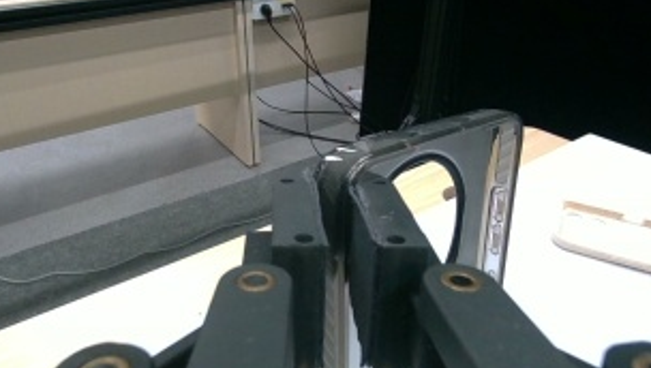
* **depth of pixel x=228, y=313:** 0.06m
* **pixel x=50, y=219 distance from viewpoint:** 1.62m
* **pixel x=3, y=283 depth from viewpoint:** 1.34m
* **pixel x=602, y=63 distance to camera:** 1.17m
